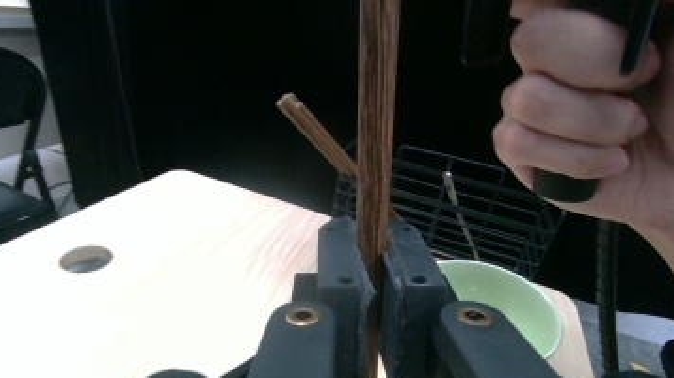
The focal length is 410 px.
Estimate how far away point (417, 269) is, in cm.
8.5
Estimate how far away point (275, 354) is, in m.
0.062
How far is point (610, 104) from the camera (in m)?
0.159
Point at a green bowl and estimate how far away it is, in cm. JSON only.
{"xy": [488, 284], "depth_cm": 36.5}
